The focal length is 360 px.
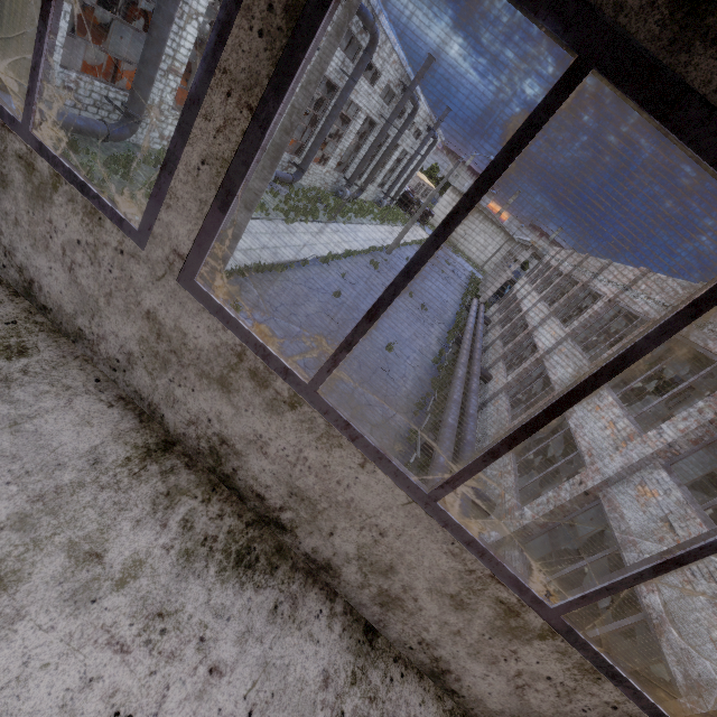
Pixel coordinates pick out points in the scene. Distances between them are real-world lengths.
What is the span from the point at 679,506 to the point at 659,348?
6.02 metres

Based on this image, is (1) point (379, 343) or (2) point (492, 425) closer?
(2) point (492, 425)

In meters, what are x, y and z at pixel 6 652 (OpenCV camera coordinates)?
(-1.12, 0.93, 1.14)

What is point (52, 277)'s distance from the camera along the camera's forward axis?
189 cm

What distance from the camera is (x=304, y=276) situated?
1658cm

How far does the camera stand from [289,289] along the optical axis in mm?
14742

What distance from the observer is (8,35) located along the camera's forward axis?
920 cm

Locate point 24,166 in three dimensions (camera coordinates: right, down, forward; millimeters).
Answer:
(-1595, -916, 1710)

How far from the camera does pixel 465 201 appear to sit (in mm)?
1154

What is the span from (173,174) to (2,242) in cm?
125

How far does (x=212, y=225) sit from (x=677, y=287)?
14400 millimetres

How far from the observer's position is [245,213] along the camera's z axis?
9352 millimetres

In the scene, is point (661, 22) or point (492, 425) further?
point (492, 425)

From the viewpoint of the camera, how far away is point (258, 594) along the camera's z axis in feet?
5.59

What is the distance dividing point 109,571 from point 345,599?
1156 millimetres

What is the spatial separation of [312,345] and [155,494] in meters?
11.1

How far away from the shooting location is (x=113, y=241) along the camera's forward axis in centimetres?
168

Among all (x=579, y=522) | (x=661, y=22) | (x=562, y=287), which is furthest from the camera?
(x=562, y=287)

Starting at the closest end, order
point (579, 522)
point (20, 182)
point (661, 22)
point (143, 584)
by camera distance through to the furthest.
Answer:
point (661, 22) → point (143, 584) → point (20, 182) → point (579, 522)

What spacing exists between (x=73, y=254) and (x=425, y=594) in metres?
2.41

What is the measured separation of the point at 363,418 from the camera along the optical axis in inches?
458

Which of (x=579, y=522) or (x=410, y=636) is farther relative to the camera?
(x=579, y=522)

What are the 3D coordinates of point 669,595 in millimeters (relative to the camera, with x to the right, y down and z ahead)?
(4522, 3447, 5215)
